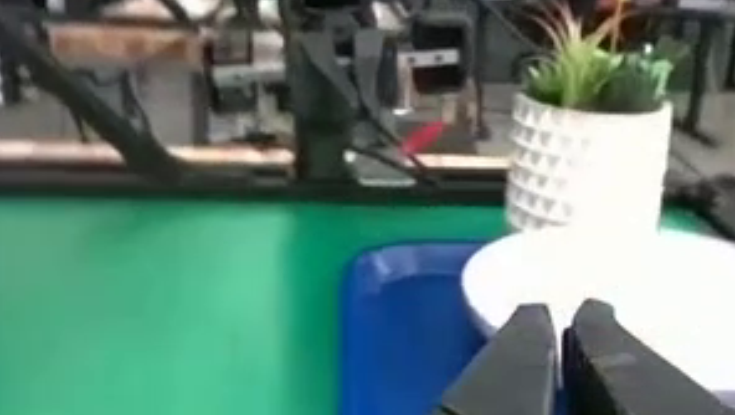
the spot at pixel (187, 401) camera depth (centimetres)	43.8
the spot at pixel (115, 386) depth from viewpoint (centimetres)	45.5
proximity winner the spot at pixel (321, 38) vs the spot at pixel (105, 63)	spot at pixel (321, 38)
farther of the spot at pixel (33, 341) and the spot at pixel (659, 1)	spot at pixel (659, 1)
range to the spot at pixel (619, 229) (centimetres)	59.9
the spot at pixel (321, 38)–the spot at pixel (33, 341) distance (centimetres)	25.1
